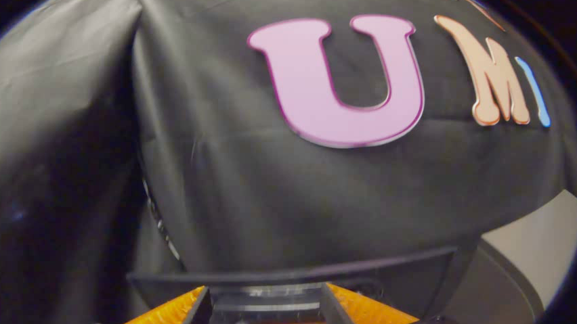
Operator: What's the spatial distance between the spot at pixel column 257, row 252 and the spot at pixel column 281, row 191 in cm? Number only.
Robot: 14.4
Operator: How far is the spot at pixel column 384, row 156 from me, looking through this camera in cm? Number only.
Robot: 36.4
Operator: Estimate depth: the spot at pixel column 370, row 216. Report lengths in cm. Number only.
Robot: 37.5
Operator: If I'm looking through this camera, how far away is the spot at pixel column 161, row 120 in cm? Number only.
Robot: 31.8
